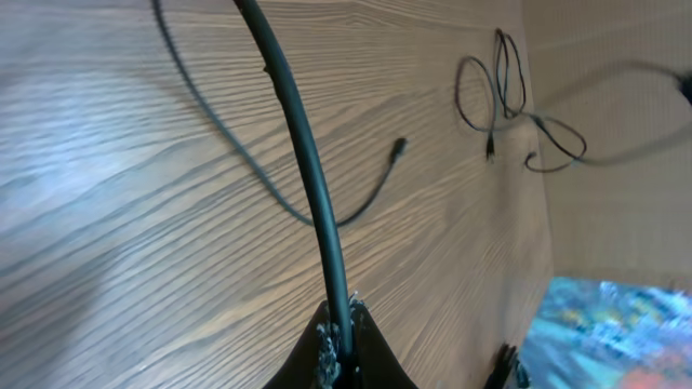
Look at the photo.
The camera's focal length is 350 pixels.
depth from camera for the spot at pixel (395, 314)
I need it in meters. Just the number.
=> 0.398
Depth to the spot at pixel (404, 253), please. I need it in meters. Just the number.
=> 0.415
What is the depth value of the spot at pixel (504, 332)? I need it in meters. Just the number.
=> 0.656
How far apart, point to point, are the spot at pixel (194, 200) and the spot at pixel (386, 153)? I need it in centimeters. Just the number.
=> 22.4
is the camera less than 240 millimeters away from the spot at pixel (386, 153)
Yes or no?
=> No
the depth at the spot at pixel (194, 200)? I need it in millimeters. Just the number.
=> 234
